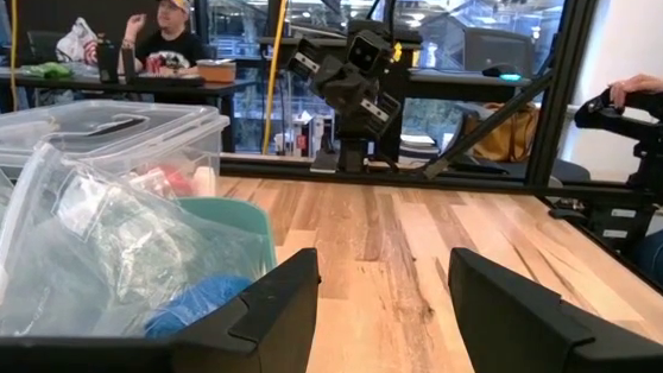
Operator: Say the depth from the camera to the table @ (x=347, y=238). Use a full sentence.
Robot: The camera sees the table @ (x=347, y=238) at a depth of 19.1 inches.
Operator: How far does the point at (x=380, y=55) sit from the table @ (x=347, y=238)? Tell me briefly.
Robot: Straight-line distance, the table @ (x=347, y=238) to the point at (x=380, y=55): 10.6 inches.
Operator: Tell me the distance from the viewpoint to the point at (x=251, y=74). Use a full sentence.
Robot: The camera sees the point at (x=251, y=74) at a depth of 103.4 inches.
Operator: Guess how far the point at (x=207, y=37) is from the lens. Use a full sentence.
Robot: The camera sees the point at (x=207, y=37) at a depth of 125.4 inches.
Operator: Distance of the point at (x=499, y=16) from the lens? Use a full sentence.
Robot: The range from the camera to the point at (x=499, y=16) is 125.4 inches.
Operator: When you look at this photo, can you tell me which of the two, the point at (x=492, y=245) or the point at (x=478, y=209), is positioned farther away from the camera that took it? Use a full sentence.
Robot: Checking the point at (x=492, y=245) against the point at (x=478, y=209), the farther from the camera turns out to be the point at (x=478, y=209).
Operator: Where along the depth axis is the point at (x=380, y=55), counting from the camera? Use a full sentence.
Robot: The camera sees the point at (x=380, y=55) at a depth of 22.0 inches.
